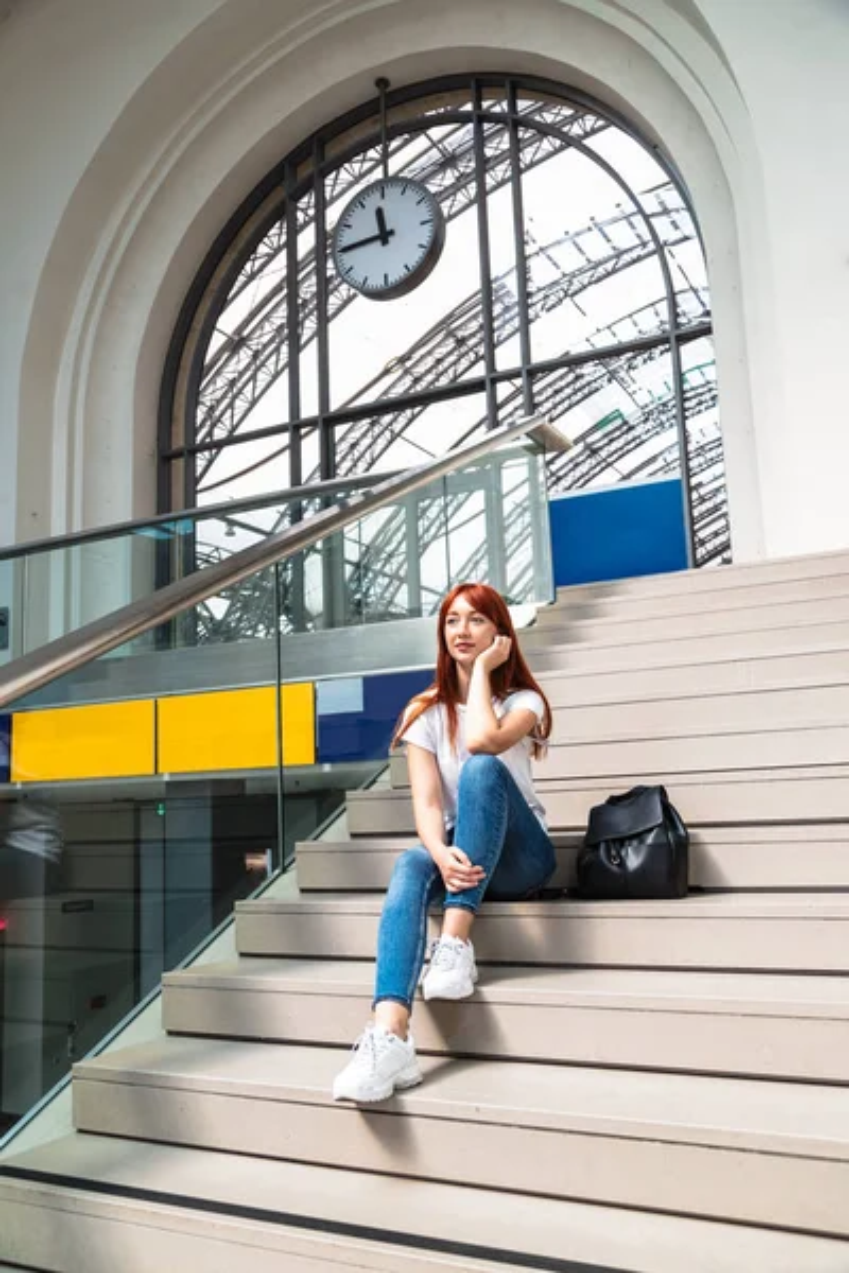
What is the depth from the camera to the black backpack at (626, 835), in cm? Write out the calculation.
Edges: (638, 785), (638, 900)
True size parallel to the image plane ≈ 25.4 cm
Size in pixels = 900 - 785 = 115 px
Focal length ≈ 1070 px
Depth = focal length · true size / size in pixels = 1070 · 25.4 / 115 = 236.3 cm
